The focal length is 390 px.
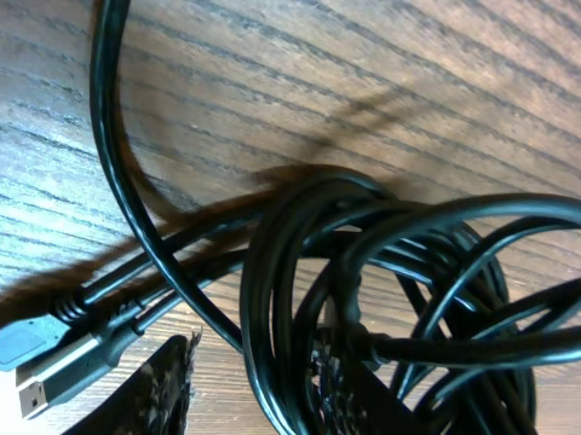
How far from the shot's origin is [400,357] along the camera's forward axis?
0.295ft

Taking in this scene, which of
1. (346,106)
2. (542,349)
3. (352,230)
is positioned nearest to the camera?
(542,349)

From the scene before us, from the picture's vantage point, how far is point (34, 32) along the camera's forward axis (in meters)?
0.07

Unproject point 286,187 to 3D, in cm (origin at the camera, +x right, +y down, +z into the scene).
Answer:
(-0.1, -0.8, 11.0)

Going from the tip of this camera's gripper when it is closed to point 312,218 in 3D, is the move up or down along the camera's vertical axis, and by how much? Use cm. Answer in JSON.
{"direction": "up", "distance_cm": 3.4}

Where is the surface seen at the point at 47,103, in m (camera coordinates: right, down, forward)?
(-0.049, -0.023, 0.075)

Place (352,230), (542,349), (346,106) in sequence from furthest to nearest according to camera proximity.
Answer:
1. (352,230)
2. (346,106)
3. (542,349)

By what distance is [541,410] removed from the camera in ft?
1.33

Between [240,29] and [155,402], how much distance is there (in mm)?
72

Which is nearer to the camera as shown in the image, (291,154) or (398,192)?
(291,154)

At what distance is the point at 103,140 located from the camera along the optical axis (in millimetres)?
82

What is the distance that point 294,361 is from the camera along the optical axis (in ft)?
0.35

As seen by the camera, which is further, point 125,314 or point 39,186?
point 125,314

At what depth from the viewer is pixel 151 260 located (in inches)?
4.05

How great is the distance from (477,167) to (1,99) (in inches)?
5.08

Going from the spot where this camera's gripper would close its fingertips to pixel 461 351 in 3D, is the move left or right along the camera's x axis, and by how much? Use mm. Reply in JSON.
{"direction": "right", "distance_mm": 44}

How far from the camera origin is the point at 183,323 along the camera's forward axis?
13.7cm

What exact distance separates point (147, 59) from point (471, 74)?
80 millimetres

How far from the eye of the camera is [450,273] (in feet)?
0.36

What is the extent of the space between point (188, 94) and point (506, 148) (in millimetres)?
100

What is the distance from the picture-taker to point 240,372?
17.4 centimetres

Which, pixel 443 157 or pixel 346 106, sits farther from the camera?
pixel 443 157

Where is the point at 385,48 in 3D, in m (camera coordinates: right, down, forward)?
(0.021, -0.039, 0.092)

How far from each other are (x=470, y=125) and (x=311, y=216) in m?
0.05

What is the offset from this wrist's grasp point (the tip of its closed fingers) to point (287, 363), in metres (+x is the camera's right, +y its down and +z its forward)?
(0.008, 0.005, 0.010)

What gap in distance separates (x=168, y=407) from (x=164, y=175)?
0.171 ft

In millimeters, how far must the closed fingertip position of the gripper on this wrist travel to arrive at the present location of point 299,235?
33
